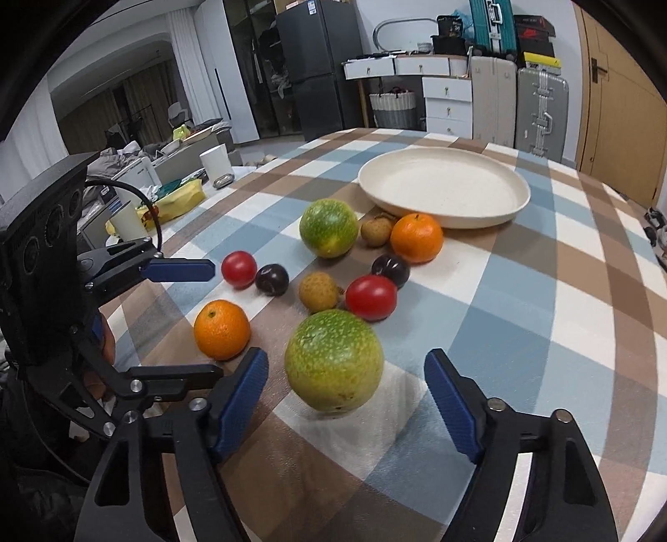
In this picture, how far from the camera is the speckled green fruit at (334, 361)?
The speckled green fruit at (334, 361) sits about 0.102 m away.
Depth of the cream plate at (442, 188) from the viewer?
About 0.271 m from the camera.
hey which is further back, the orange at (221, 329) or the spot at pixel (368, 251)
The spot at pixel (368, 251), by depth.
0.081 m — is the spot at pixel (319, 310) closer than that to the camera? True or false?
False
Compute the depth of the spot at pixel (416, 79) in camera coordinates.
Around 1.514 m.
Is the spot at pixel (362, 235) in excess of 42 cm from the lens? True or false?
False
